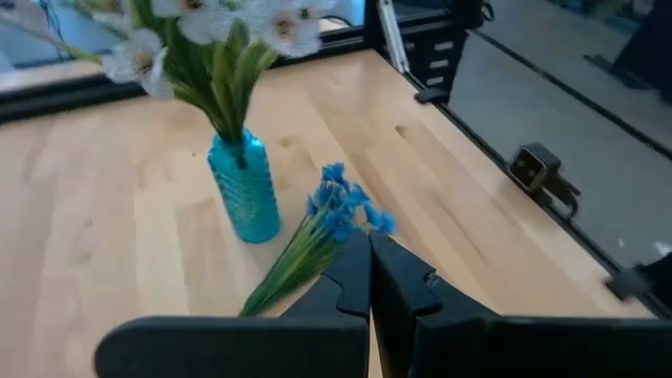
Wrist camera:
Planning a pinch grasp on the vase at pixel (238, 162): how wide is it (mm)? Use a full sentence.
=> The real width of the vase at pixel (238, 162) is roughly 52mm.
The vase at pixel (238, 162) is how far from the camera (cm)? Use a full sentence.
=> From the viewpoint of this photo, the vase at pixel (238, 162) is 32.1cm away.
